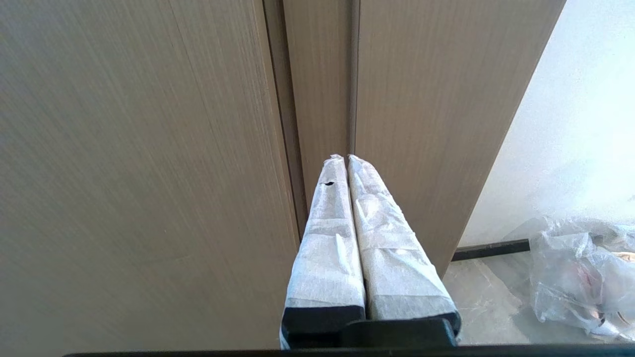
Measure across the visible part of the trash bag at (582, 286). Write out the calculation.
Actual size ≈ 25.2 cm
Endpoints: (582, 219), (582, 327)
Apparent size = 327 - 219 = 108 px
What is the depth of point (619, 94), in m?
0.567
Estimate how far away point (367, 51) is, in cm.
28.5
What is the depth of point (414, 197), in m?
0.437
